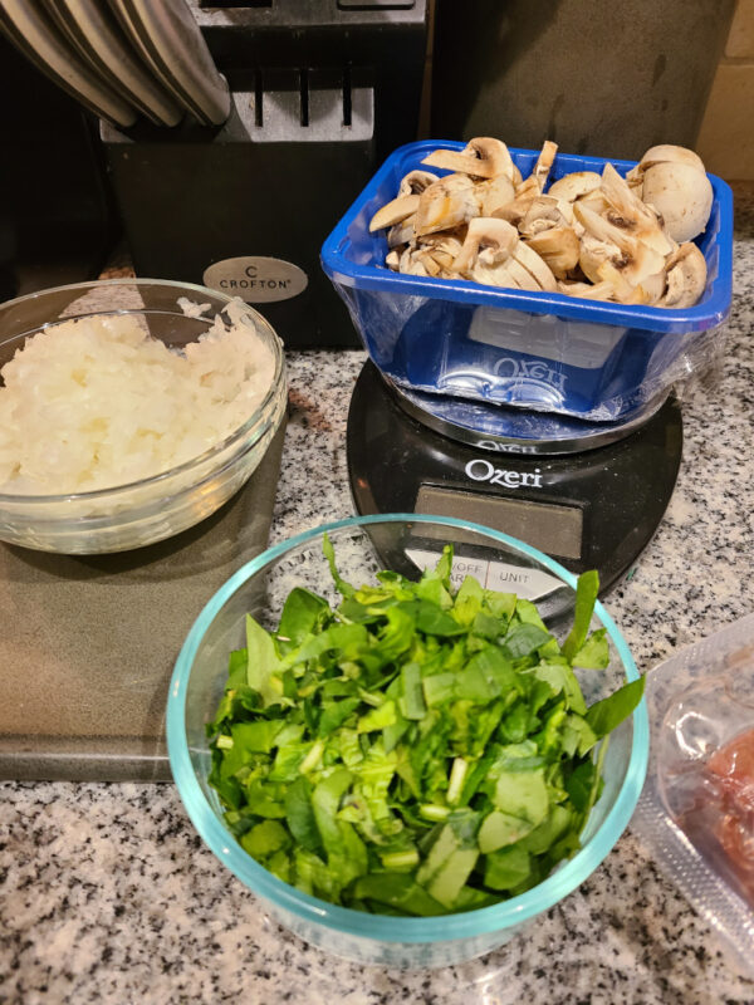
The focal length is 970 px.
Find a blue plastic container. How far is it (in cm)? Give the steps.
Pixel: (522, 322)
Opposite edges: (333, 284), (714, 348)
Apparent size = √((714 − 333)² + (348 − 284)²) = 386 px
Actual size ≈ 16.3 cm
Distance from the camera = focal length × actual size ÷ apparent size = 970 × 16.3 ÷ 386 = 41.0 cm
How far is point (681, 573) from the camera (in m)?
0.424
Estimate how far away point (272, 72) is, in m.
0.444
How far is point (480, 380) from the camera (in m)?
0.432
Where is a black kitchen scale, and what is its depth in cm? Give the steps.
Pixel: (518, 470)
Opposite edges: (347, 437), (669, 500)
Apparent size = √((669 − 347)² + (500 − 437)²) = 328 px
Actual size ≈ 14.3 cm
Distance from the camera = focal length × actual size ÷ apparent size = 970 × 14.3 ÷ 328 = 42.3 cm
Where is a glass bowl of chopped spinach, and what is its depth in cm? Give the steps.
Pixel: (409, 736)
Opposite edges: (167, 706), (646, 763)
Apparent size = √((646 − 167)² + (763 − 706)²) = 482 px
Actual size ≈ 15.2 cm
Distance from the camera = focal length × actual size ÷ apparent size = 970 × 15.2 ÷ 482 = 30.6 cm
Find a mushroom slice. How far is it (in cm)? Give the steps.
Pixel: (632, 212)
Opposite edges: (602, 172), (667, 254)
Apparent size = √((667 − 602)² + (254 − 172)²) = 105 px
Actual size ≈ 4.4 cm
Distance from the camera = focal length × actual size ÷ apparent size = 970 × 4.4 ÷ 105 = 40.6 cm
